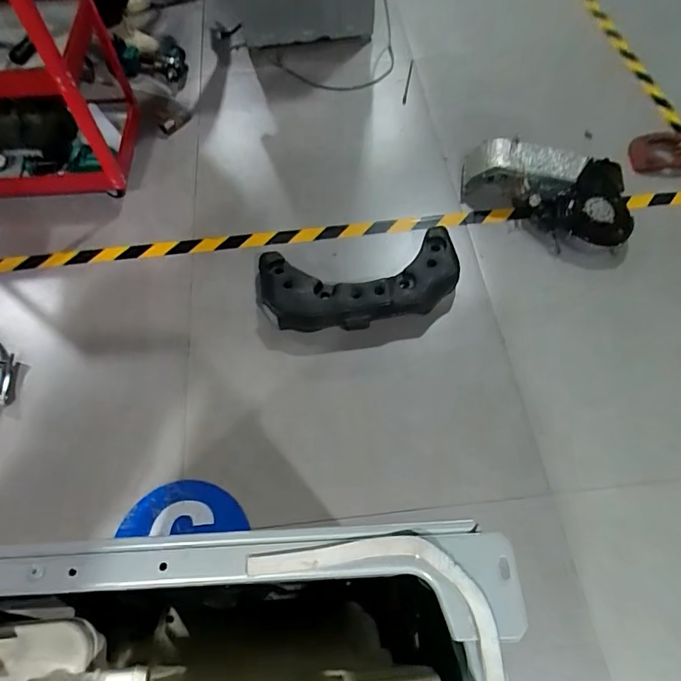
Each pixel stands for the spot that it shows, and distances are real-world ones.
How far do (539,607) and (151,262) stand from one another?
1.230 meters

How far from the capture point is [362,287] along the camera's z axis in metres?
1.154

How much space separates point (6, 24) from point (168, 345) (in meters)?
0.910

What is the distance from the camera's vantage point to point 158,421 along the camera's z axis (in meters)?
1.128

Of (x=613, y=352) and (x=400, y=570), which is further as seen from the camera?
(x=613, y=352)

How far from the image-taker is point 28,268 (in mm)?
1308

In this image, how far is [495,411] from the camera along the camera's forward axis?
1.077 meters

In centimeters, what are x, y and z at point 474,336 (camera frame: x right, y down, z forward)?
(33.8, -0.9, 117.9)

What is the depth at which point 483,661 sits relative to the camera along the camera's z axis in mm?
209

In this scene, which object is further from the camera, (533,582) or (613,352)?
(613,352)

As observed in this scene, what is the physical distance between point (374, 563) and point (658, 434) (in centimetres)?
106.8

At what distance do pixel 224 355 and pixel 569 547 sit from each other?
88.3cm

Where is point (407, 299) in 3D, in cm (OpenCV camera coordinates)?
(16.7, -10.3, 117.1)

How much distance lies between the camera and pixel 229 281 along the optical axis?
1.233 metres

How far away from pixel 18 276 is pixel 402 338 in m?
1.051

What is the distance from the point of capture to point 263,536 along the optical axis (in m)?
0.235

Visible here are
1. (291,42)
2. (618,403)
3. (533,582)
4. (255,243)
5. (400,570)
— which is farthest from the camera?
(291,42)

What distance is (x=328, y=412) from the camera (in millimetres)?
1117

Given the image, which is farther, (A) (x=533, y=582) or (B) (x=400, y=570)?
(A) (x=533, y=582)

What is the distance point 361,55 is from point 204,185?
74.0 cm

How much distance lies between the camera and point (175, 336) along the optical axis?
1.217 metres

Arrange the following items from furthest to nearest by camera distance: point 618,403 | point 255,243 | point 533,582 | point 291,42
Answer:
1. point 291,42
2. point 255,243
3. point 618,403
4. point 533,582

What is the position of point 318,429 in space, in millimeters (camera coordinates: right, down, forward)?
(-52, 210, 1110)
